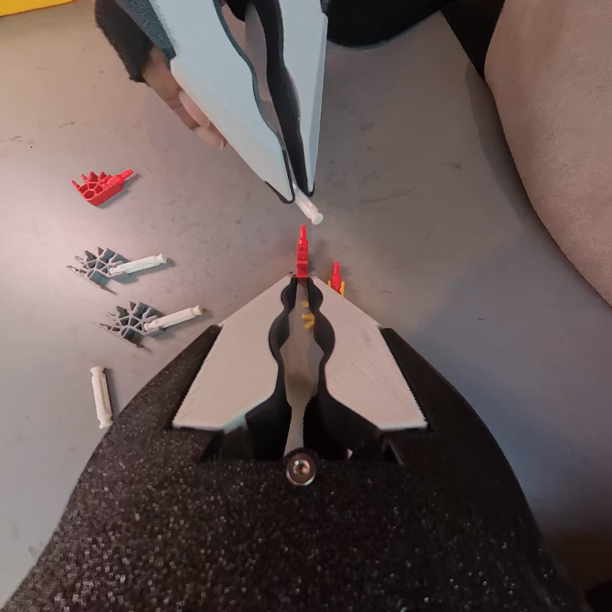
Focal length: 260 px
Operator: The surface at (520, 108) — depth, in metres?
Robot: Roughly 0.163 metres from the viewpoint.
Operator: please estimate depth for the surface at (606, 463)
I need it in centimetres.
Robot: Around 13.0 centimetres.
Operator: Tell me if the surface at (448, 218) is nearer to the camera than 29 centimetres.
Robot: Yes
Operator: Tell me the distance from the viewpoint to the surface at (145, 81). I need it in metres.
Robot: Somewhere near 0.119 metres.
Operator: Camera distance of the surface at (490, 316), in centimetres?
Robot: Maybe 15.1 centimetres.
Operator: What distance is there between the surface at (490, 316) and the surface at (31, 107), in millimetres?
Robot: It's about 367 millimetres.
